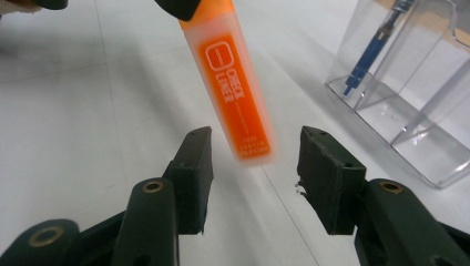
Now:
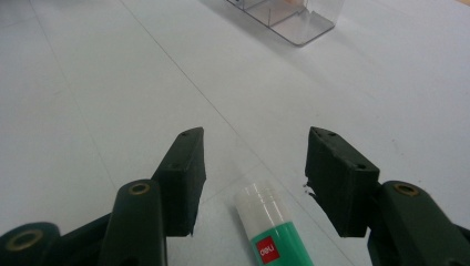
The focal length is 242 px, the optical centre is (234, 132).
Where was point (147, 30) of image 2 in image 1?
hidden
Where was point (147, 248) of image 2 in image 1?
on the gripper
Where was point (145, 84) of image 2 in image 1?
[225, 203]
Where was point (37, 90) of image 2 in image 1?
[85, 175]
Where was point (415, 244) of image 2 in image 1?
on the gripper
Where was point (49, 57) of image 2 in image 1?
[109, 125]
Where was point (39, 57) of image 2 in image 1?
[98, 122]
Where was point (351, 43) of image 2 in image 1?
out of view
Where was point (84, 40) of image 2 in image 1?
[154, 109]
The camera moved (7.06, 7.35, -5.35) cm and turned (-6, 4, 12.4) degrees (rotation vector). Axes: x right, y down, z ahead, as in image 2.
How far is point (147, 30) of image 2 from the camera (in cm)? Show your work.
Same point in image 1: hidden, so can't triangulate
Depth by eye ~ 25.9 cm
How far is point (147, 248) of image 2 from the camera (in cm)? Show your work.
Same point in image 1: it moves with the camera, so can't triangulate
Depth by eye ~ 4.9 cm
